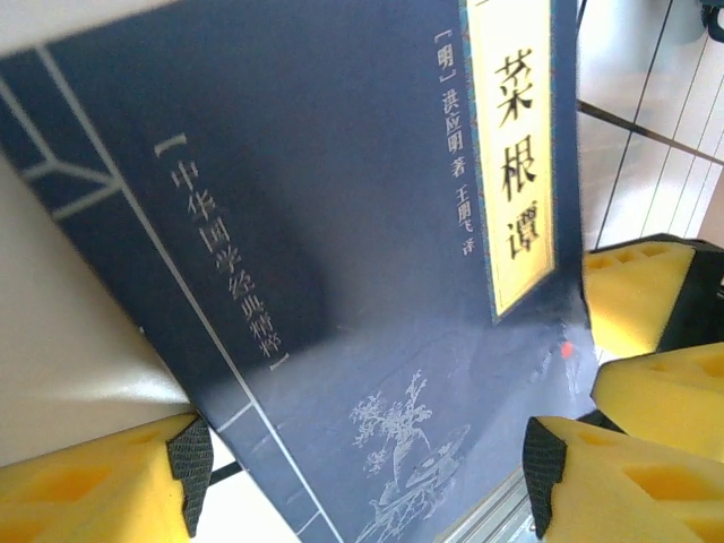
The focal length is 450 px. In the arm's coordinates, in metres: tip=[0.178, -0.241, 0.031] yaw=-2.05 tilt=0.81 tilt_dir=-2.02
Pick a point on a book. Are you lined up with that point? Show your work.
Book: pixel (341, 259)
Going straight down, the gripper lands at: (316, 401)
Gap right in the image ≈ 0.008 m
Gap up in the image ≈ 0.033 m
Image right, in the arm's axes = (cos(yaw), sin(yaw)) = (cos(-2.05), sin(-2.05)) = (-0.461, -0.887)
Image up, in the arm's axes = (-sin(yaw), cos(yaw)) = (0.887, -0.461)
Move = gap right × image right + gap up × image up = 0.008 × (-0.461, -0.887) + 0.033 × (0.887, -0.461) = (0.026, -0.022) m
Goal = tip + move = (0.178, -0.241) + (0.026, -0.022) = (0.204, -0.263) m
Length of the move = √(0.026² + (-0.022)²) = 0.034 m
Lined up (within 0.02 m)? 0.034 ≥ 0.02, so no
